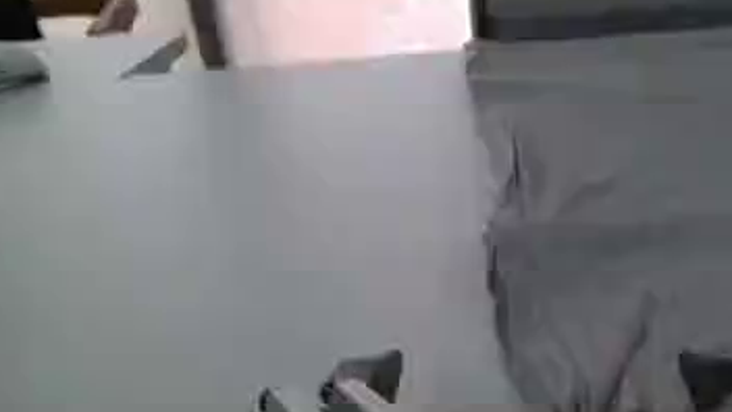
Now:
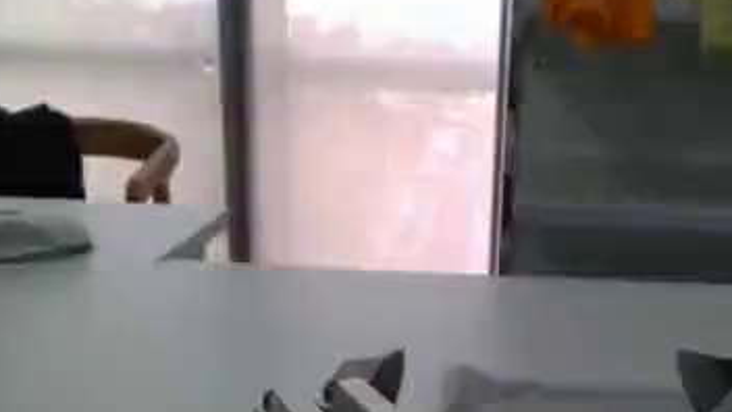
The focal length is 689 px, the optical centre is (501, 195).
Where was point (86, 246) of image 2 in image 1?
[42, 75]
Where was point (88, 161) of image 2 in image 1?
[44, 21]
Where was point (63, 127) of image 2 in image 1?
out of view
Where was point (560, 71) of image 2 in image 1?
out of view
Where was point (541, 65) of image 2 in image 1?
out of view
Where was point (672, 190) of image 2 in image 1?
out of view
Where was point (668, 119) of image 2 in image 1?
out of view
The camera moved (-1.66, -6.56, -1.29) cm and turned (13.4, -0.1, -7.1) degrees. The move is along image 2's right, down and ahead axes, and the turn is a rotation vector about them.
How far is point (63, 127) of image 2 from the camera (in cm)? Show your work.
Same point in image 1: out of view, so can't triangulate
Depth by eye ≈ 157.1 cm
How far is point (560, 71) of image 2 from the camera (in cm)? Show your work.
Same point in image 1: out of view, so can't triangulate
Depth by eye ≈ 152.1 cm
